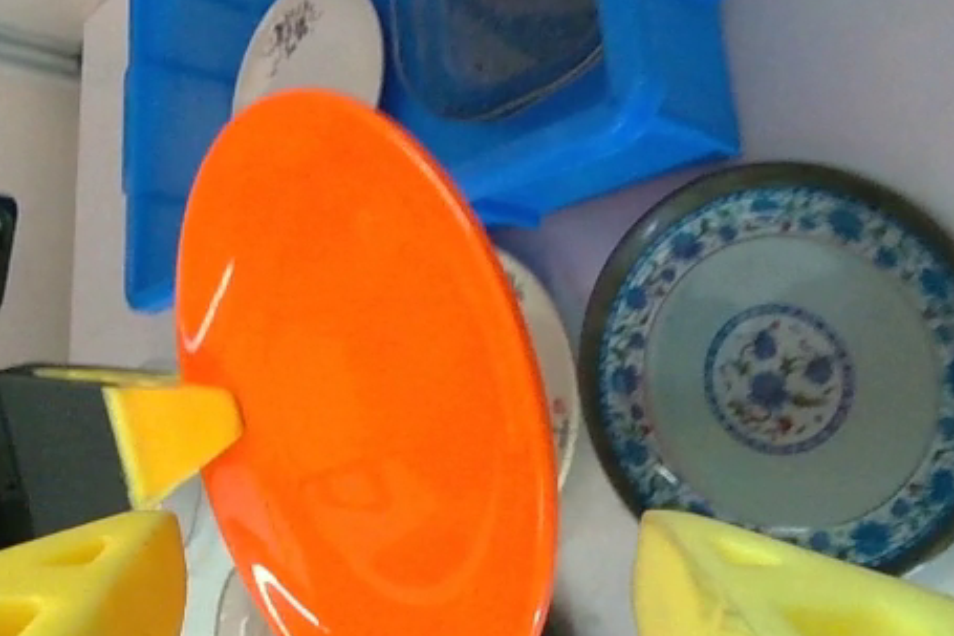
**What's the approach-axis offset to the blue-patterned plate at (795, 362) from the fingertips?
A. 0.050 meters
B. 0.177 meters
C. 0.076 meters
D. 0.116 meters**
B

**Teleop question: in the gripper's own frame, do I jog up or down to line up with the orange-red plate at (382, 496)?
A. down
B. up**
A

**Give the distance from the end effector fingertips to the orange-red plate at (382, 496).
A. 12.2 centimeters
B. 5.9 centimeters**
A

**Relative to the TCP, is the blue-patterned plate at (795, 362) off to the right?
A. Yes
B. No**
A

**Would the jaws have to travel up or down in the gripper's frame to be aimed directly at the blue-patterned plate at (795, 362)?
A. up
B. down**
B

